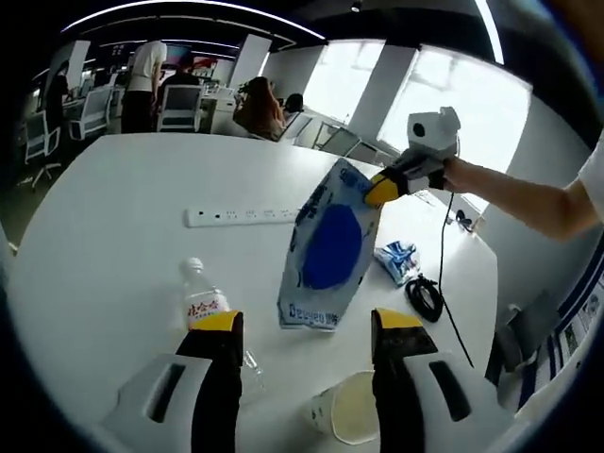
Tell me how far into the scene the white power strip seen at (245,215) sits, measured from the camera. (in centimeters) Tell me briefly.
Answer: About 38.8 cm.
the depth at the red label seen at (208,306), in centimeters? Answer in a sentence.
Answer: The depth is 16.4 cm.
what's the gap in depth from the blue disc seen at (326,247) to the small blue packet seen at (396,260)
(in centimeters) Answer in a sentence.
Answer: I'd say 17.3 cm.
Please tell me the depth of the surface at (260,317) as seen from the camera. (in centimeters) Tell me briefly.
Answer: 23.3 cm from the camera.
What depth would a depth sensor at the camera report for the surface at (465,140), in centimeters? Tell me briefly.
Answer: 158.7 cm, roughly.
